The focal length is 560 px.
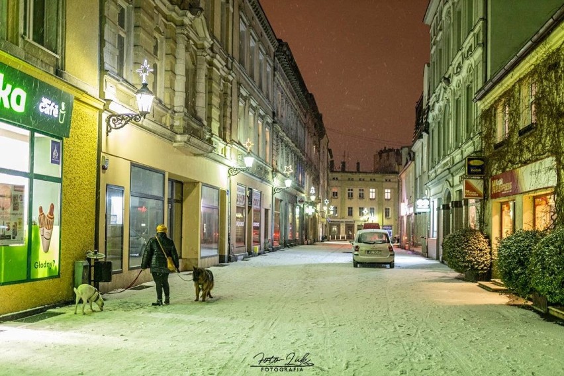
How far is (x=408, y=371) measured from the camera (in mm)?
6453

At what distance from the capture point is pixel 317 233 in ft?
216

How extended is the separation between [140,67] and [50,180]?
5.58 metres

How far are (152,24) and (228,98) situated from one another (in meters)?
8.38

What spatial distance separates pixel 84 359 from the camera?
6.82 metres

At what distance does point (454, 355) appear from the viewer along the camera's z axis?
23.9ft

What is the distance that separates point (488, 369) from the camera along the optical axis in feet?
21.5

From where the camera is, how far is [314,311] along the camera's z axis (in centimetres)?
1091

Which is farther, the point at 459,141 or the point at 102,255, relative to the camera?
the point at 459,141

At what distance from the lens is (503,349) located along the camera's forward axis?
300 inches

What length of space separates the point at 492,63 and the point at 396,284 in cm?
832

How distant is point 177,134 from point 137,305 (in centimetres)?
757

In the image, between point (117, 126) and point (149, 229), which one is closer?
point (117, 126)

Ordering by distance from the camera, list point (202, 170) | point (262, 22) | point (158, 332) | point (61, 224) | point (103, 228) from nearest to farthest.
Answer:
point (158, 332)
point (61, 224)
point (103, 228)
point (202, 170)
point (262, 22)

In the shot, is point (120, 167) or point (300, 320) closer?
point (300, 320)

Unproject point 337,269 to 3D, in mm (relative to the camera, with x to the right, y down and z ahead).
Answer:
(2222, 3222, 22234)

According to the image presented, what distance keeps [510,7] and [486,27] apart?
0.98 meters

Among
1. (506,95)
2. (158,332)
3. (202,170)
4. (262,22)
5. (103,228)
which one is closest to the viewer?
(158,332)

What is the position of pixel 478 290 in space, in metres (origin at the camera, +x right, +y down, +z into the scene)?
(5.24, 2.75, 14.95)

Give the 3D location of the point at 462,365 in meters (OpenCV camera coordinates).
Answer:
(2.17, 2.13, 6.72)

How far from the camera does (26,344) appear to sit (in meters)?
7.56

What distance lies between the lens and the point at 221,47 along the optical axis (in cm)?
2334

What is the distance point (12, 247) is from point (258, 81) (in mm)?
23622
